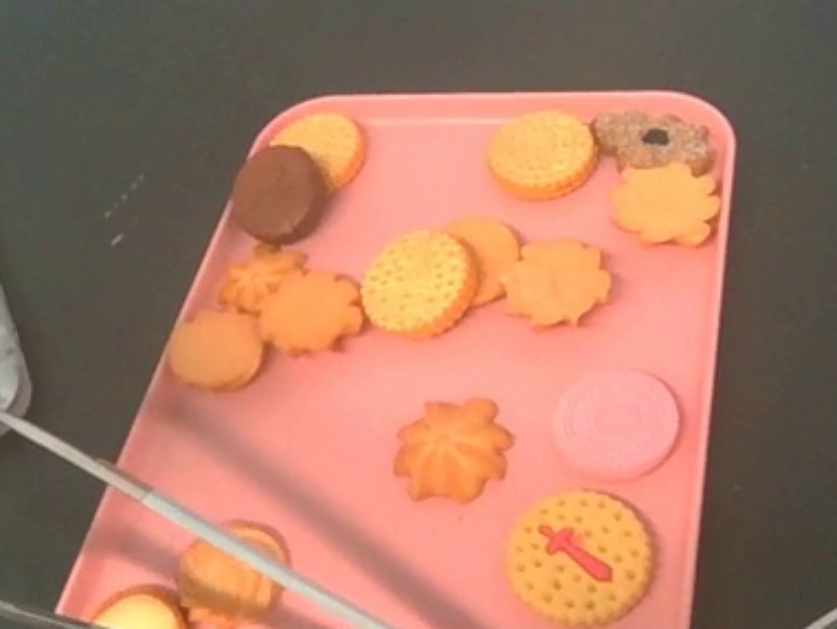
If the pink tray at column 238, row 451 swapped spots with whatever lies at the centre of the frame, would the pink tray at column 238, row 451 head left or right?
right
Would a block dropped immediately to the image-left of the orange cookie at column 556, row 282 crowd the space between the orange cookie at column 556, row 282 and the dark brown cookie at column 277, row 199?
yes
